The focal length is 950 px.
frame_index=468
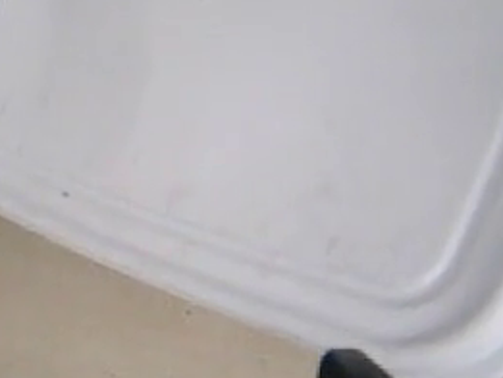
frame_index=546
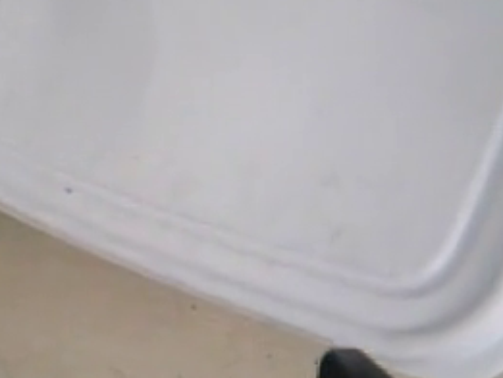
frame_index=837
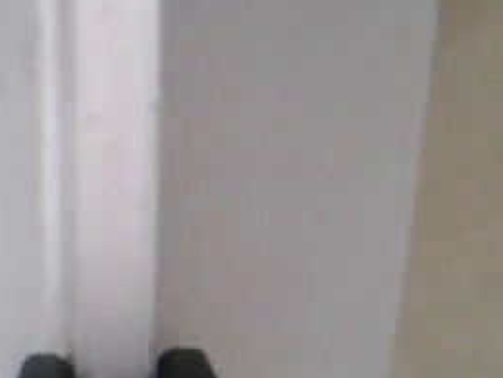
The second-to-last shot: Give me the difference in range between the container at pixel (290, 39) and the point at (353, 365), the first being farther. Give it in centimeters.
approx. 10.3cm

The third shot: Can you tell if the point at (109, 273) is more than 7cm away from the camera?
yep

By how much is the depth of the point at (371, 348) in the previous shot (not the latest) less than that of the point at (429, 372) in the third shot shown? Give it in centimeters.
6.3cm

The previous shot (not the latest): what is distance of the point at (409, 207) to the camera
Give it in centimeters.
approx. 18.8cm

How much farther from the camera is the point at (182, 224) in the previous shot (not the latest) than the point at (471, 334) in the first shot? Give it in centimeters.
4.9cm

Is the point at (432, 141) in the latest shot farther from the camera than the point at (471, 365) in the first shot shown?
yep

